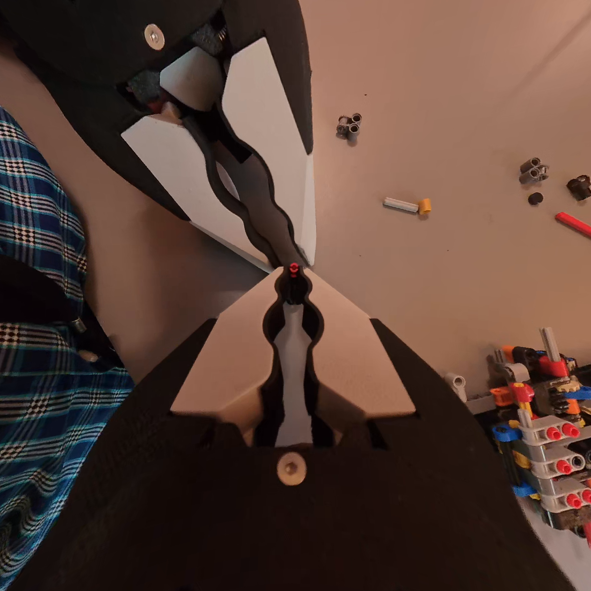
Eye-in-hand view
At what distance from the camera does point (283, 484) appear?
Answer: Its depth is about 0.047m.
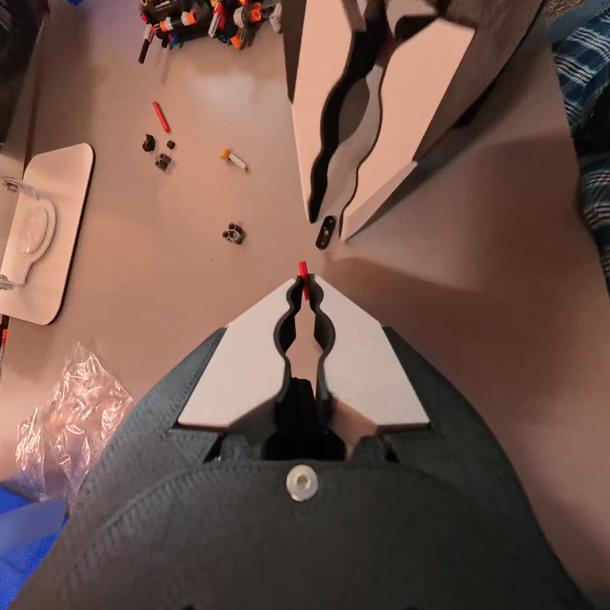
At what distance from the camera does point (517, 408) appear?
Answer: Its depth is about 0.127m.
